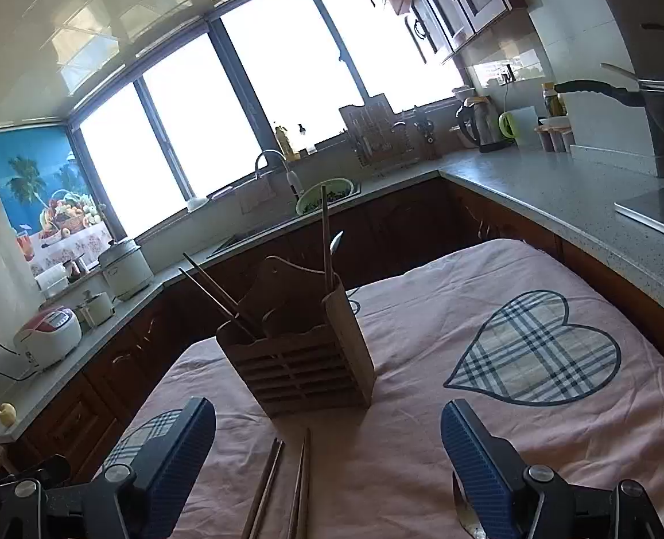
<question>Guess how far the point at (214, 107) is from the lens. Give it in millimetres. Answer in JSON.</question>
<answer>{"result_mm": 1958}</answer>
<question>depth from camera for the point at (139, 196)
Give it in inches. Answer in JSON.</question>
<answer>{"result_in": 84.8}</answer>
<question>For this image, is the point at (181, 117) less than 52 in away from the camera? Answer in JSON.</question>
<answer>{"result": false}</answer>
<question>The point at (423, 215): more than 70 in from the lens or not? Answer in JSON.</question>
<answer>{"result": false}</answer>
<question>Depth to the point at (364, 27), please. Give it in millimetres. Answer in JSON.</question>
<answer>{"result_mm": 1748}</answer>
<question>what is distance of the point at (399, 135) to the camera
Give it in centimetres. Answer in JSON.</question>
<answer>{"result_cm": 163.4}</answer>
